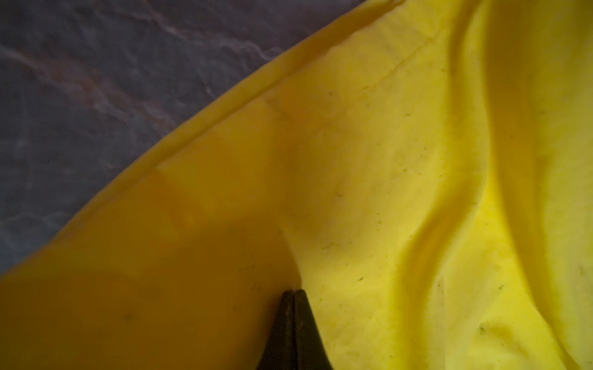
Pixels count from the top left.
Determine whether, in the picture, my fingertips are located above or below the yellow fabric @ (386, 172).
The fingertips appear below the yellow fabric @ (386, 172) in the picture.
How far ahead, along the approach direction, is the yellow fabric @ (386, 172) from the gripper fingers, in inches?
Around 1.2 inches to go.
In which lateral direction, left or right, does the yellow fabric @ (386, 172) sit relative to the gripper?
The answer is right.
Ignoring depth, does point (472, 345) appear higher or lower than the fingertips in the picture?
Point (472, 345) is lower in the picture.
